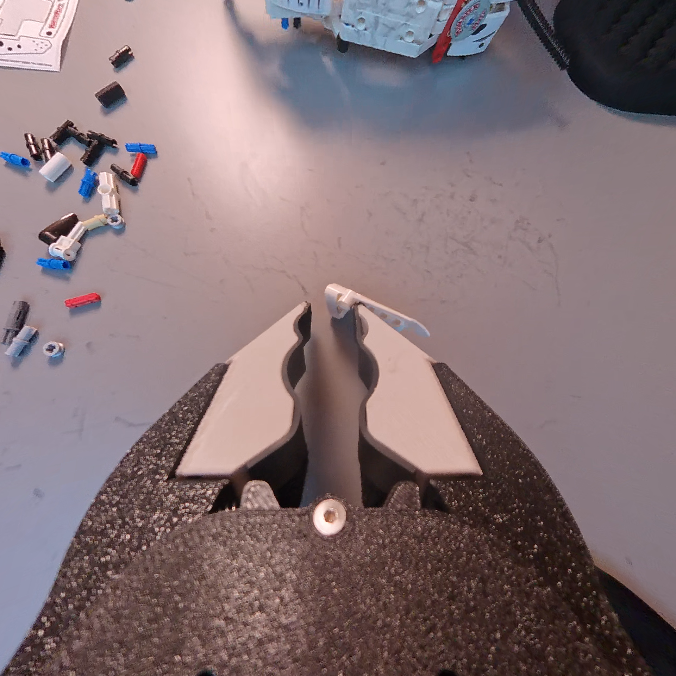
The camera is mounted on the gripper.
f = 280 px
distance camera to point x=441, y=461: 66 mm
viewer distance to point x=132, y=204: 170 mm
point x=117, y=66 observed depth: 188 mm
Distance (point x=413, y=317, point x=357, y=72): 187 mm
